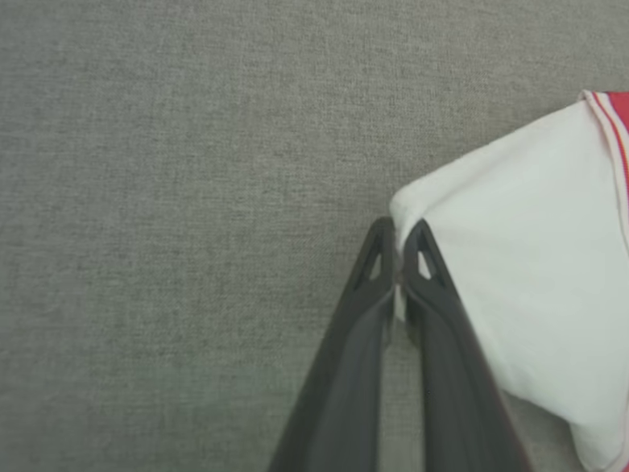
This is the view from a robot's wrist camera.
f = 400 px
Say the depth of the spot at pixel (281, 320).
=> The spot at pixel (281, 320) sits about 14.4 centimetres away.
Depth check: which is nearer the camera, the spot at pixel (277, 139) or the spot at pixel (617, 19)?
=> The spot at pixel (277, 139) is nearer.
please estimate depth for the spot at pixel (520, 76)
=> The depth is 17.0 centimetres.
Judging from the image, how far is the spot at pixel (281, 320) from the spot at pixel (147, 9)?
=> Estimated: 13.9 centimetres.
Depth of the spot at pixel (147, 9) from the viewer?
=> 16.8 centimetres, roughly.
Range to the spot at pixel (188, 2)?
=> 17.0 centimetres or so.
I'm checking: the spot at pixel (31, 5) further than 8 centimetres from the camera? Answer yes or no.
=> Yes.
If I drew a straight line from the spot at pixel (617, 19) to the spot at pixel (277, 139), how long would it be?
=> Around 20.6 centimetres, point to point.
